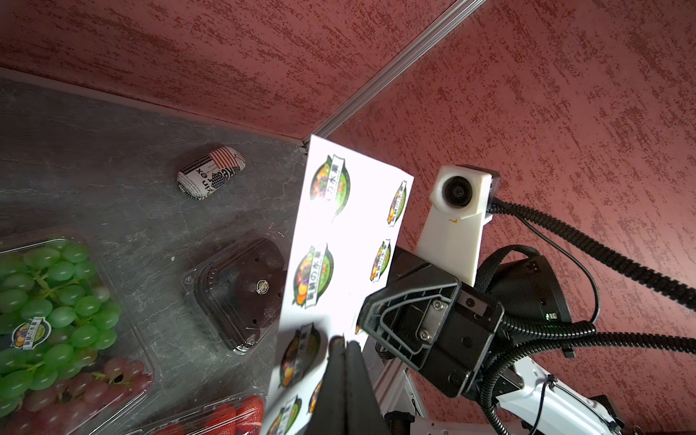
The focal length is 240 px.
Comparing how far pixel x=271, y=46 and pixel x=246, y=16 are from the camera, the farther is pixel x=271, y=46.
Measured from the camera, pixel x=451, y=189 is 17.6 cm away.
The estimated depth of pixel x=591, y=202 from the camera is 54.1 cm.
Pixel x=513, y=27 is at a depth of 58.4 cm.
The distance of pixel x=480, y=230 from pixel x=591, y=202 is about 58.2 cm.
Measured from the camera, the farther of pixel x=480, y=230 and pixel x=634, y=351 is pixel x=634, y=351.
Between pixel x=451, y=189 and pixel x=271, y=46, the distance is 49.4 cm.
The 3D distance between pixel x=246, y=16 and pixel x=634, y=351 comes to 100.0 cm.
